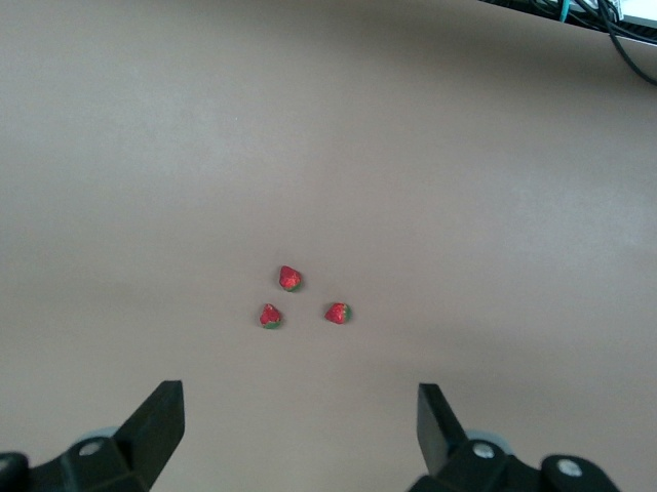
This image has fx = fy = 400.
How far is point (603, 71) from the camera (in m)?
0.57
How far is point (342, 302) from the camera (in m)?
0.61
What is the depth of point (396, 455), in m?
0.63
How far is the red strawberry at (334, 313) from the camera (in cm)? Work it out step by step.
Real span ≈ 4.0 cm
Edge pixels: (325, 313), (351, 313)
Span in the image = 351 − 325 = 26 px
Distance = focal length × real span / span in the image = 400 × 4.0 / 26 = 61.5 cm
